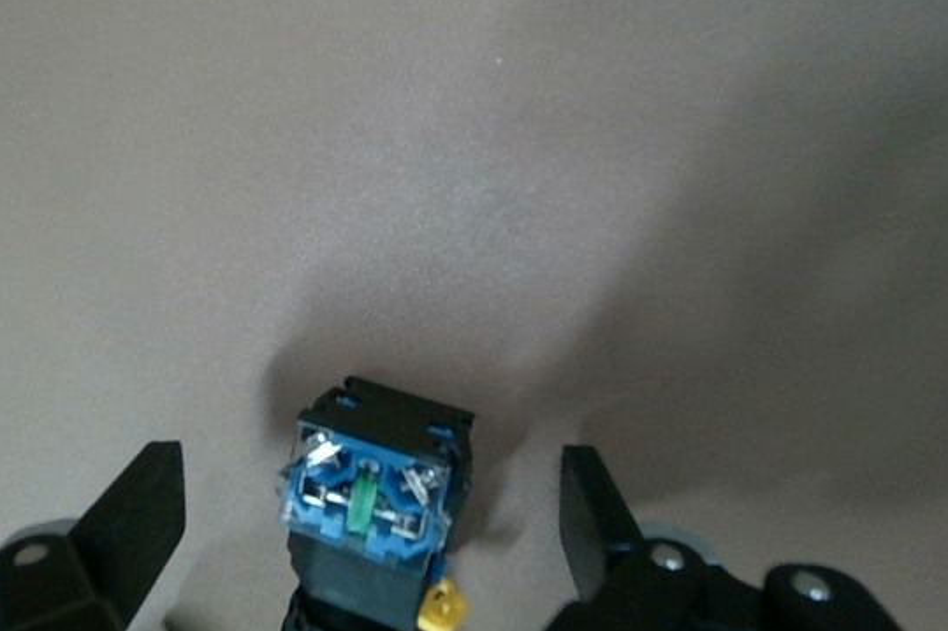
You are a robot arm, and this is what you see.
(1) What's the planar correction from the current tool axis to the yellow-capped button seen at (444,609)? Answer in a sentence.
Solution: Jog 15 mm to the right and 19 mm down.
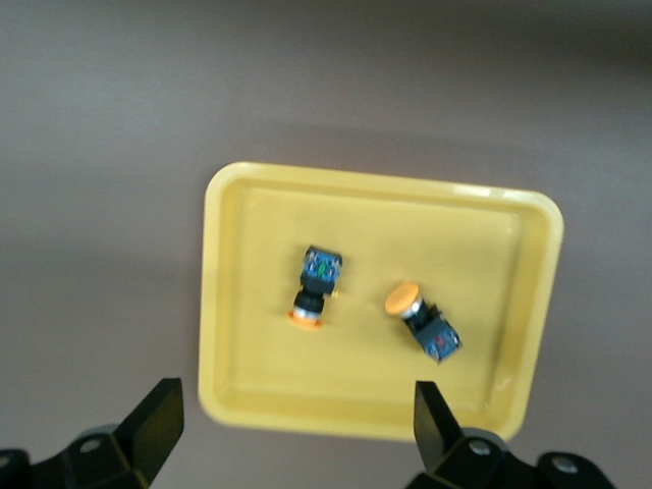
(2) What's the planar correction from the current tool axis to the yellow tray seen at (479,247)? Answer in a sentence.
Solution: Jog 165 mm to the right and 31 mm up.
